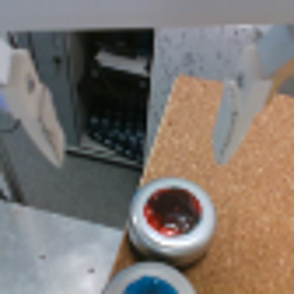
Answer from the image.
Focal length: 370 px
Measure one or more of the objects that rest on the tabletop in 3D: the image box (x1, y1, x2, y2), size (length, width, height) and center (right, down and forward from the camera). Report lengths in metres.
silver jar with red top: [130, 178, 217, 266]; [0.063, 0.063, 0.042]; [0.018, 0.064, 0.291] m

